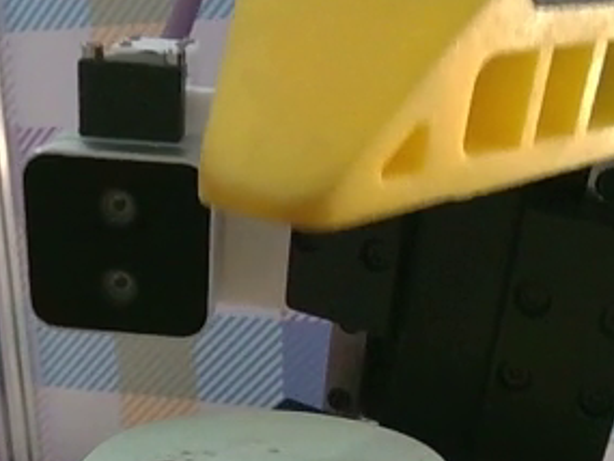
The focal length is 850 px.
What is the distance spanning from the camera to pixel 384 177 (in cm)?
8.3

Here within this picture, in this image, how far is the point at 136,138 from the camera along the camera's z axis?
0.608 feet

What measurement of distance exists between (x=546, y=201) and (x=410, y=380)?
0.144 feet

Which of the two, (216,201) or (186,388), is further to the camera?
(186,388)

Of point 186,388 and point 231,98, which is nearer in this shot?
point 231,98

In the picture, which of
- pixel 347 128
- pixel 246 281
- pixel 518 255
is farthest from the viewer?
pixel 246 281

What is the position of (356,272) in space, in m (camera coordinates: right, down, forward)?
(0.010, 0.008, 0.166)

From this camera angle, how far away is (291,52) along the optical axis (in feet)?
0.289

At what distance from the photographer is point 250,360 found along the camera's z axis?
791mm

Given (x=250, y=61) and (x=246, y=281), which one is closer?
(x=250, y=61)

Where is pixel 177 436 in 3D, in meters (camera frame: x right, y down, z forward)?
(-0.013, 0.021, 0.086)

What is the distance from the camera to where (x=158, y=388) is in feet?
2.704

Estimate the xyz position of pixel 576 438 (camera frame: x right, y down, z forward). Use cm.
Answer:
(4.9, 3.8, 15.4)

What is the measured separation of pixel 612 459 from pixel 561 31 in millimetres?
686

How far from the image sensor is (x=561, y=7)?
3.62 inches

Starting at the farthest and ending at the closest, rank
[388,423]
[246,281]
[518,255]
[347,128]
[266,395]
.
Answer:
[266,395]
[246,281]
[388,423]
[518,255]
[347,128]

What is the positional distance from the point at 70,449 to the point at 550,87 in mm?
853

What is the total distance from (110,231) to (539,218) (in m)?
0.087

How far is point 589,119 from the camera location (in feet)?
0.343

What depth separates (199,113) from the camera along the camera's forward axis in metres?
0.190

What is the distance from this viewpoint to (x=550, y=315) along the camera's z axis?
0.152 meters

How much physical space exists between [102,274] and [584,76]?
11.5 centimetres
